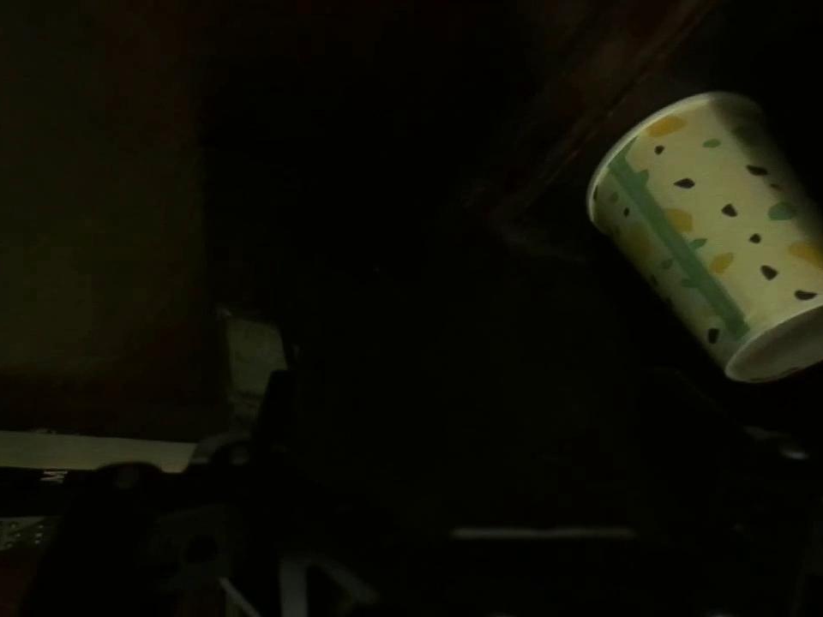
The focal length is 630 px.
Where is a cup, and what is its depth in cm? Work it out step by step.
Location: (729, 236)
Edges: (646, 118), (802, 369)
Size in the image = √((802 - 646)² + (369 - 118)²) = 296 px
Actual size ≈ 13.2 cm
Depth = focal length × actual size / size in the image = 630 × 13.2 / 296 = 28.1 cm
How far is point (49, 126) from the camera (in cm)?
24.6
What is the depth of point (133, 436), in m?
0.455
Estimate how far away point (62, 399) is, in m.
0.400
